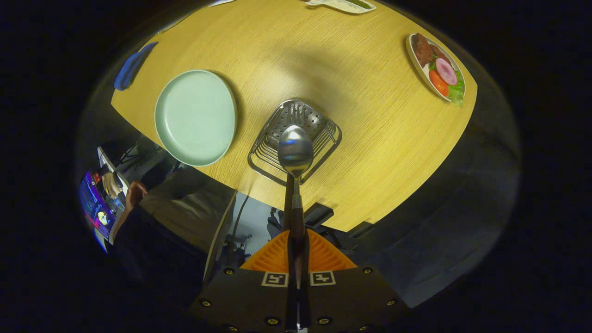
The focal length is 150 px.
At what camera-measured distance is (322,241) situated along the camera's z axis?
114 millimetres

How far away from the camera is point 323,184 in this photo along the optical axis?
1.029 ft

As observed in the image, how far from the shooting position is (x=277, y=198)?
1.135ft

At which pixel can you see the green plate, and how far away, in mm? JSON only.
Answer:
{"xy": [195, 117], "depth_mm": 228}

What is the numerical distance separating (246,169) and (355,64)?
0.310 metres

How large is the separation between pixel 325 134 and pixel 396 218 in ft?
1.373

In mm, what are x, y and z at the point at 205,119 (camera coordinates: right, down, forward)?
(-180, -117, 231)

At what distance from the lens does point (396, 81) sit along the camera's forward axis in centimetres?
17.8

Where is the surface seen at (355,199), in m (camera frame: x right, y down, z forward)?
(0.130, 0.071, 0.334)

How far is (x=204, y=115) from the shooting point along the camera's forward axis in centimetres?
22.7

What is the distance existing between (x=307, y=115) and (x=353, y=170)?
0.151 metres

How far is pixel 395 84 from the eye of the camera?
0.182 metres

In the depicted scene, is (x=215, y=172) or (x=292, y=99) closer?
(x=292, y=99)

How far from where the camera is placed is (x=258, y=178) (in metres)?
0.314

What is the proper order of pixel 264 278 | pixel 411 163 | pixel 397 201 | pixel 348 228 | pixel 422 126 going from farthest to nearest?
1. pixel 348 228
2. pixel 397 201
3. pixel 411 163
4. pixel 422 126
5. pixel 264 278

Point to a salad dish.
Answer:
(437, 67)

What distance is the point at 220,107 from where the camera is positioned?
218mm

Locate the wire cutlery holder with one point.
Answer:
(315, 131)

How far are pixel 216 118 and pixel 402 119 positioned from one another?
0.343 m

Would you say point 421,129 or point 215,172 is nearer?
point 421,129
